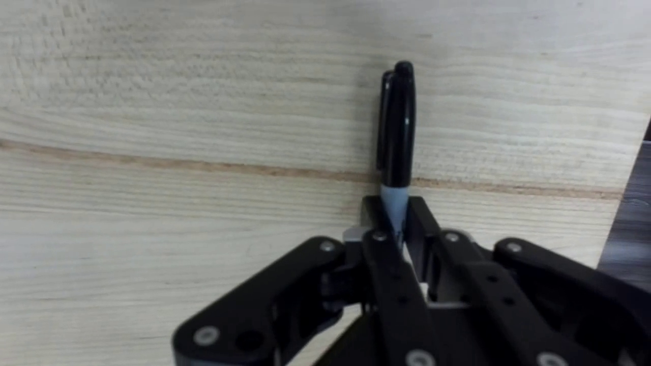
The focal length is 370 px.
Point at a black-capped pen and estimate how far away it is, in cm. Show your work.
Location: (399, 127)
Opposite edges: (377, 153), (412, 156)
Apparent span = √((412 − 377)² + (156 − 153)²) = 35 px
Actual span ≈ 1.5 cm
Distance from the camera = focal length × actual span / apparent span = 370 × 1.5 / 35 = 15.9 cm
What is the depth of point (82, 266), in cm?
16.5
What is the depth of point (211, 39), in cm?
14.4
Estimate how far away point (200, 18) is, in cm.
14.1
